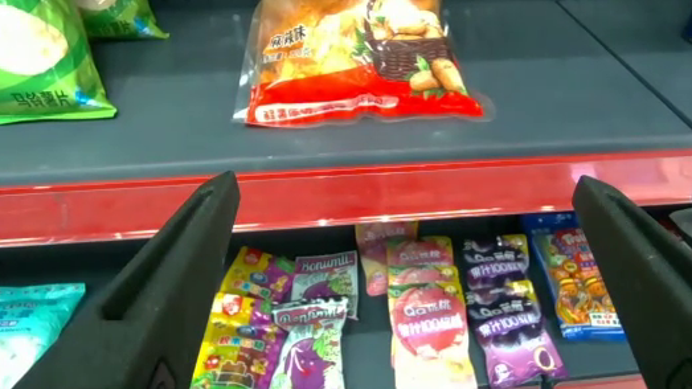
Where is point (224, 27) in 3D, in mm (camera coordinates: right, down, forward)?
(-129, -178, 481)

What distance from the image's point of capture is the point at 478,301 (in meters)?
0.675

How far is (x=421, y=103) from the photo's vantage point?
0.329 meters

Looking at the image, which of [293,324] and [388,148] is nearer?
[388,148]

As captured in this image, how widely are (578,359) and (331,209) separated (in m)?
0.515

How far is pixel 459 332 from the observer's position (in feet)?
2.052

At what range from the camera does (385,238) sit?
760 mm

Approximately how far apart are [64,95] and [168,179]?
0.120m

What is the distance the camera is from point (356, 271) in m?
0.726

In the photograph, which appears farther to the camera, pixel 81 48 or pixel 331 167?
pixel 81 48

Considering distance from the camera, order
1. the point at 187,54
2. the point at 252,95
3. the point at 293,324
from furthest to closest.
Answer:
1. the point at 293,324
2. the point at 187,54
3. the point at 252,95

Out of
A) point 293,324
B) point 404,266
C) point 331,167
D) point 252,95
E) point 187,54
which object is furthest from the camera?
point 404,266

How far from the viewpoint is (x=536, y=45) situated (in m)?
0.429

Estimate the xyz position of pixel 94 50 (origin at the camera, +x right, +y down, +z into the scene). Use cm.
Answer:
(-24.3, -13.9, 44.7)

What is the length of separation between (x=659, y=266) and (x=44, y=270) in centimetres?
93.6

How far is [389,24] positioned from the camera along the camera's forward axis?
31.3 centimetres

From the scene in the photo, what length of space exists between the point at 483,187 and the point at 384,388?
40.6cm

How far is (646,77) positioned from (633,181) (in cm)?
13.5

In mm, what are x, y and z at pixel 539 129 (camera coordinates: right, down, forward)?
(143, -49, 319)

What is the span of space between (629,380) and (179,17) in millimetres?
750

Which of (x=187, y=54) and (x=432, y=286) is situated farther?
(x=432, y=286)

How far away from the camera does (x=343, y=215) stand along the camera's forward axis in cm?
30.1

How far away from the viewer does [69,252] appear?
2.683ft
